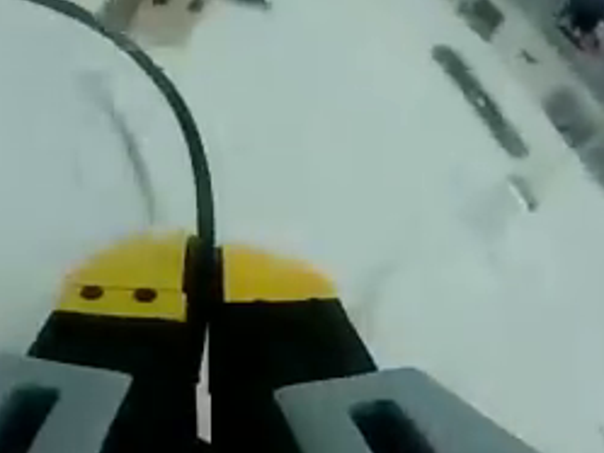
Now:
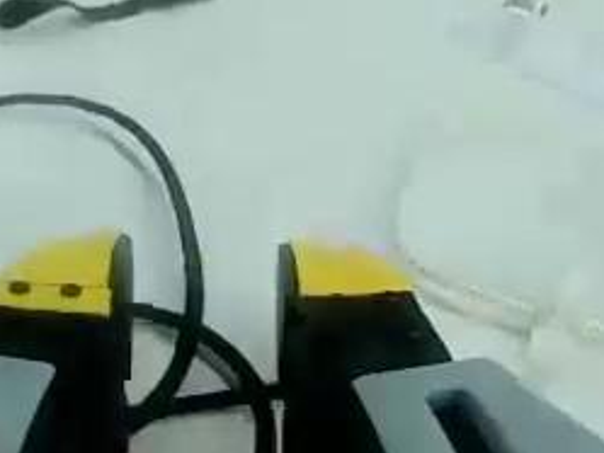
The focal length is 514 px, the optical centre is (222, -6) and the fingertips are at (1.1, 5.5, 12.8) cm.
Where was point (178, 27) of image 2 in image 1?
[232, 22]
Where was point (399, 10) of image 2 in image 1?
[414, 124]
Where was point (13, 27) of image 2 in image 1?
out of view
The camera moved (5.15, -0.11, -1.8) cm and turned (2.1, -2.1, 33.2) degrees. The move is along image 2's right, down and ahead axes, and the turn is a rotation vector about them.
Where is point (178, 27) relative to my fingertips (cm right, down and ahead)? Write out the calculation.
Same point in image 1: (232, 22)
Lens distortion: small
Without the rotation = (232, 22) rotated by (-2.1, 2.1, -33.2) degrees = (269, 25)
Parallax in x = 269 − 178 = 91 px
Pixels from centre = 269 − 222 = 47 px
Depth = (focal length × move right − pixels from centre × move ahead) / parallax = (514 × 5.15 − 47 × (-1.8)) / 91 = (2647.1 − (-84.6)) / 91 = 2731.7 / 91 = 30.0 cm
Right of the camera = (x − centre x) × depth / focal length = (178 − 222) × 30.0 / 514 = -2.6 cm
Down from the camera = (y − centre y) × depth / focal length = (27 − (-6)) × 30.0 / 514 = 1.9 cm
Offset = (right, down, depth) − fingertips = (-2.6, 1.9, 30.0) − (1.1, 5.5, 12.8) = (-3.7, -3.6, 17.2) cm
Would closing now pinch that exact spot? no
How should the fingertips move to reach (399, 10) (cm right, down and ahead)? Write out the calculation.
Same point in image 1: (414, 124)
Lens distortion: too large to triangulate
Depth ≈ 33.3 cm
Right of the camera ≈ 11.9 cm
Down from the camera ≈ 1.1 cm
Offset = (right, down, depth) − fingertips = (11.9, 1.1, 33.3) − (1.1, 5.5, 12.8) = (10.8, -4.4, 20.5) cm
Would closing now pinch that exact spot? no
